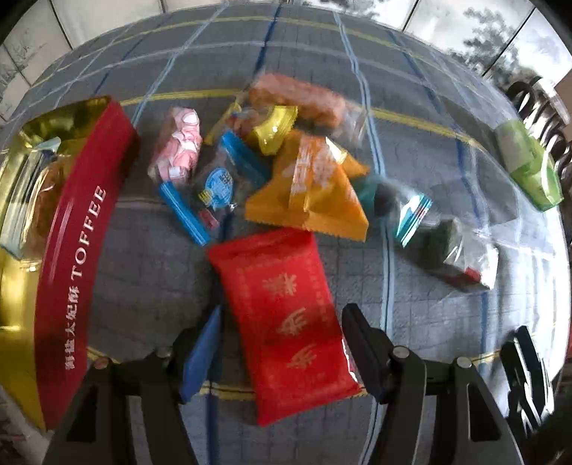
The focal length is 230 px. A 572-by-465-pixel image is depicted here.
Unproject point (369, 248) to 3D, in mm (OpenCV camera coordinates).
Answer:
(56, 10, 145)

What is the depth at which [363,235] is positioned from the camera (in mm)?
124

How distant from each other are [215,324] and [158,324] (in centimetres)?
4.8

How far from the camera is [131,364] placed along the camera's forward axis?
0.06 metres

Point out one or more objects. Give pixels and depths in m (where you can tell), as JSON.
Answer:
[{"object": "red packet", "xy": [283, 315], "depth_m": 0.113}, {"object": "gold tin", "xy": [75, 256]}]

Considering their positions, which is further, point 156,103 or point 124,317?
point 156,103

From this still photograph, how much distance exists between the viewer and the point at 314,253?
0.13 m

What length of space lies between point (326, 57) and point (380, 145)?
5.56 inches

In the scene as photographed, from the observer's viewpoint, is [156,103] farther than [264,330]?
Yes

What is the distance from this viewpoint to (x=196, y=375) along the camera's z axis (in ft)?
0.23

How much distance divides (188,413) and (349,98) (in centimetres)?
28.4

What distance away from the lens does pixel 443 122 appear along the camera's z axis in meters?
0.20

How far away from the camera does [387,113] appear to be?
188 mm

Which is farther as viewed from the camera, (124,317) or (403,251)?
(403,251)

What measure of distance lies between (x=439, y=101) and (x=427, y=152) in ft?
0.41

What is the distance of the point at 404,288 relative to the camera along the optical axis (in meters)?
0.14

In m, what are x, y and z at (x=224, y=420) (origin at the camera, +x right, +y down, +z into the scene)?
(-0.037, 0.115, 0.102)

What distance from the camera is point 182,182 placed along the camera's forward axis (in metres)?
0.12
